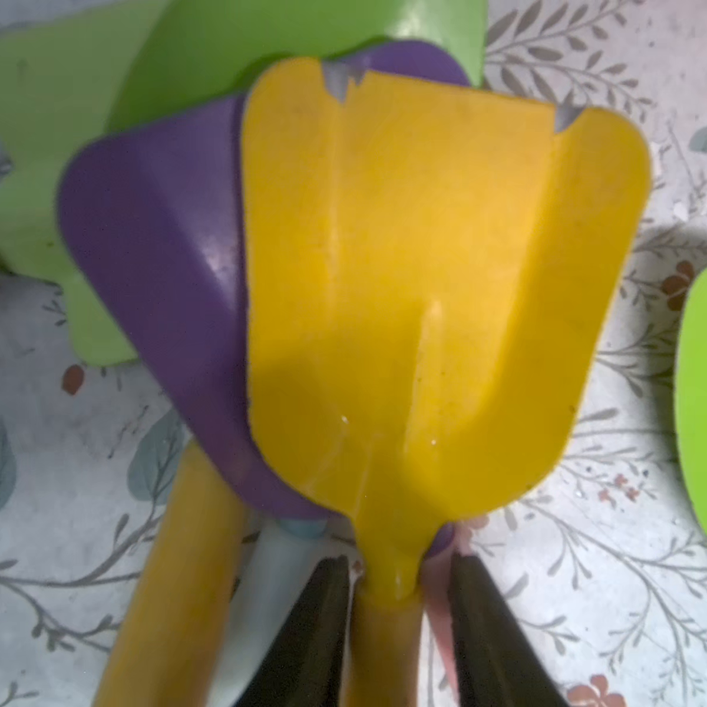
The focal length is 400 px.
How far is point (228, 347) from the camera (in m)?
0.07
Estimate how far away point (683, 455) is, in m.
0.10
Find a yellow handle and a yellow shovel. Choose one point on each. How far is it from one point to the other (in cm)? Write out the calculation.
Yellow handle: at (159, 666), depth ~ 9.0 cm
Yellow shovel: at (442, 210), depth ~ 7.6 cm
Offset in the image plane ~ 11.2 cm
Depth offset = 9.0 - 7.6 = 1.4 cm
Straight-line distance = sqrt(offset in the image plane**2 + depth offset**2) = sqrt(11.2**2 + 1.4**2) = 11.3 cm
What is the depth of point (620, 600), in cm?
11.9
